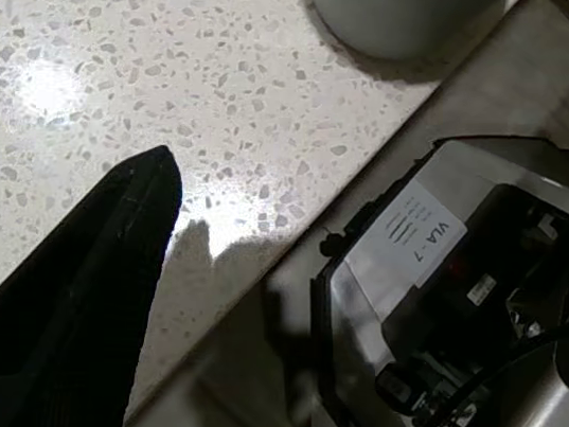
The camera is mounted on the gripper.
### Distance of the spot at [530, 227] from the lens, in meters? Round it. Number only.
0.91

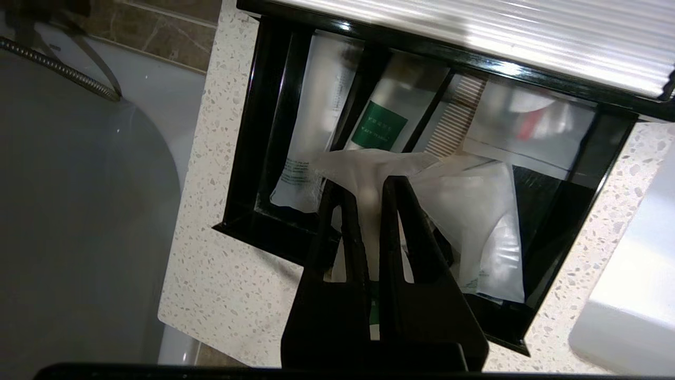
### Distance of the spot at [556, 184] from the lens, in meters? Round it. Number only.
0.20

